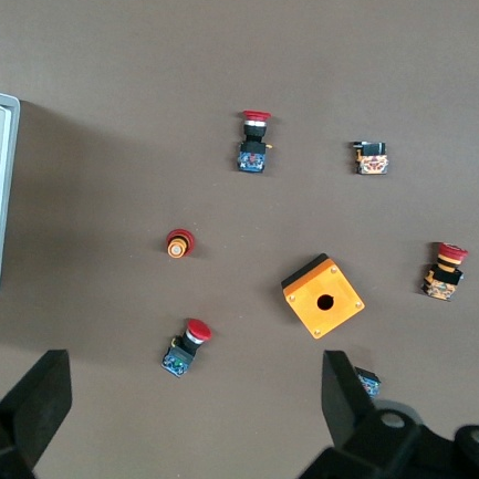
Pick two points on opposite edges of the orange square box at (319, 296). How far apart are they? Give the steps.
Physical size ≈ 7.8 cm
Edge pixels: (296, 313), (346, 278)
Apparent size = √((346 − 296)² + (313 − 278)²) = 61 px
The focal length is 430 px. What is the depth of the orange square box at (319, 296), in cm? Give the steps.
Depth = focal length × physical size ÷ apparent size = 430 × 7.8 ÷ 61 = 55.0 cm
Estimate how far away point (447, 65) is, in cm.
56.2
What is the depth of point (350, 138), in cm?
57.8
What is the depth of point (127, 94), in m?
0.570
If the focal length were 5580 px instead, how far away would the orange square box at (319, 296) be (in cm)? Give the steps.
Depth = focal length × physical size ÷ apparent size = 5580 × 7.8 ÷ 61 = 713.5 cm
